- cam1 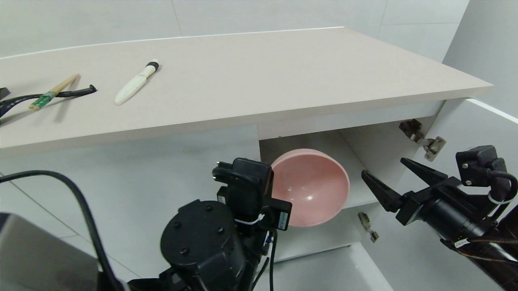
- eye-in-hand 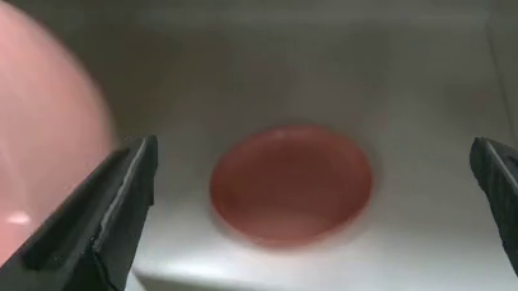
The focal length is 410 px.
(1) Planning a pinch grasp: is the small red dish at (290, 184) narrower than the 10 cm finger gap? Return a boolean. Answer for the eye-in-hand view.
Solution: false
